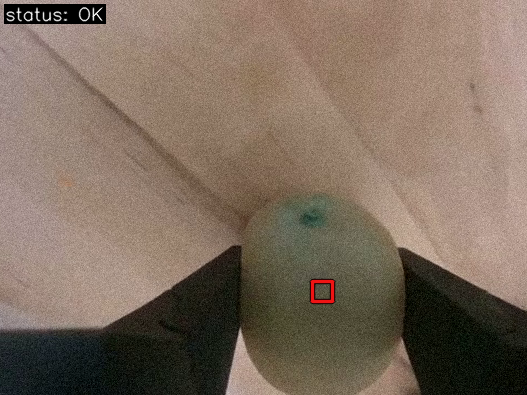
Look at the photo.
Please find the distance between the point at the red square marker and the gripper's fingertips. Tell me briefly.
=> approx 1.1in
